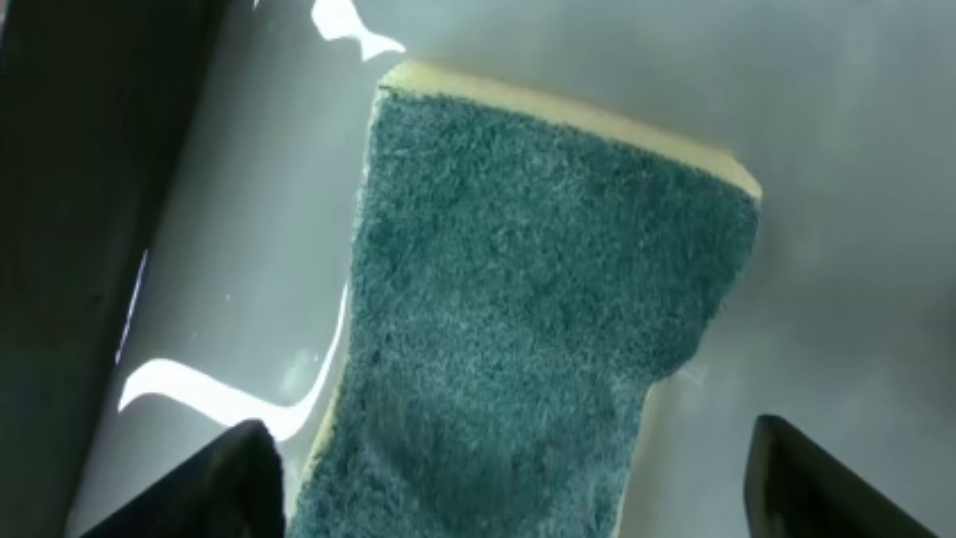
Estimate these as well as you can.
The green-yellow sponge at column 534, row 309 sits 2 centimeters from the gripper's fingertips.
